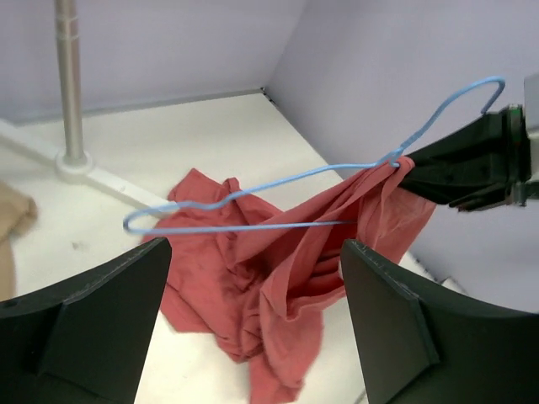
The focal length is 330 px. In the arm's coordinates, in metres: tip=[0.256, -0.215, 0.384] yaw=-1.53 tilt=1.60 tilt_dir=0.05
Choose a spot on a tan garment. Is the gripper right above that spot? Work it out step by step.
Tan garment: at (18, 206)
Where the gripper would land: (139, 400)
Gap right in the picture ≈ -0.218 m
Gap up in the picture ≈ 0.204 m
Picture right, in the arm's axes = (cos(yaw), sin(yaw)) = (cos(-1.53), sin(-1.53)) = (0.041, -0.999)
Picture up, in the arm's axes = (-sin(yaw), cos(yaw)) = (0.999, 0.041)
Move = gap right × picture right + gap up × picture up = -0.218 × (0.041, -0.999) + 0.204 × (0.999, 0.041) = (0.195, 0.226) m
Target = tip + move = (0.256, -0.215) + (0.195, 0.226) = (0.451, 0.011) m
Distance to move = √(0.195² + 0.226²) = 0.298 m
Lined up (within 0.02 m)? 0.298 ≥ 0.02, so no
